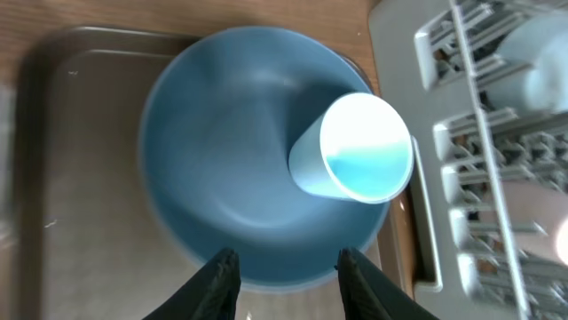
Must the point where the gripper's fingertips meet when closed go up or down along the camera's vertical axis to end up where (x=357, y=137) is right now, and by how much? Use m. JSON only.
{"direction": "up", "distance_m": 0.053}

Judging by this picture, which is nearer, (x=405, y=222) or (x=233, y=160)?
(x=233, y=160)

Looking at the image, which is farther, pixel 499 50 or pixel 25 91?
pixel 499 50

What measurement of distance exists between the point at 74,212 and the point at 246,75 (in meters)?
0.170

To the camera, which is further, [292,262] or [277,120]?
[277,120]

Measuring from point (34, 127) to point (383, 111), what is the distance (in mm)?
249

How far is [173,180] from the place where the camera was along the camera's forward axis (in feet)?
0.690

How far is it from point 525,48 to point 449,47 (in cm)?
12.3

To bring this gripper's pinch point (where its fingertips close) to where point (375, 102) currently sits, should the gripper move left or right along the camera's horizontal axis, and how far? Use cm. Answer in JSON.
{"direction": "right", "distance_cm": 6.6}

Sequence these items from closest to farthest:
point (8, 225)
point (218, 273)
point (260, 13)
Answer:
1. point (218, 273)
2. point (8, 225)
3. point (260, 13)

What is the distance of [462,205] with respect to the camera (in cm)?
25.3

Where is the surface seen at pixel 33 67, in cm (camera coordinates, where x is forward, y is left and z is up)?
(20.2, 17.9, 6.6)

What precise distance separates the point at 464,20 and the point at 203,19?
0.242m

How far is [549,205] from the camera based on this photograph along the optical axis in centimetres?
26.1

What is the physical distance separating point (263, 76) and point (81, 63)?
145 mm

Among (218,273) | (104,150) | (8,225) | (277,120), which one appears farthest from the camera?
(277,120)

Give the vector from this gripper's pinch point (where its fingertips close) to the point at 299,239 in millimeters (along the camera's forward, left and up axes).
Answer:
(154, -12, -34)

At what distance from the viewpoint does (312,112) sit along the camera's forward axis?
0.279 meters

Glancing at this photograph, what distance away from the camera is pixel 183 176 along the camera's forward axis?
0.723 feet

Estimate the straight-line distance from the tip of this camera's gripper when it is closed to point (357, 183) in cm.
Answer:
13.7

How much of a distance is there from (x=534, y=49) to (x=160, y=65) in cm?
37.6

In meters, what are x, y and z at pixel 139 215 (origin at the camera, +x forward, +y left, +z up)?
(0.218, 0.111, -0.042)

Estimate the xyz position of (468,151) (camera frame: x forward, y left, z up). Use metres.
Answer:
(0.247, -0.157, 0.008)

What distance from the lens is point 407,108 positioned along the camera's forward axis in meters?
0.298

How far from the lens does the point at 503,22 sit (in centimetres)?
34.0

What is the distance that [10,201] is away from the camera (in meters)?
0.181

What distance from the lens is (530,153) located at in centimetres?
38.4
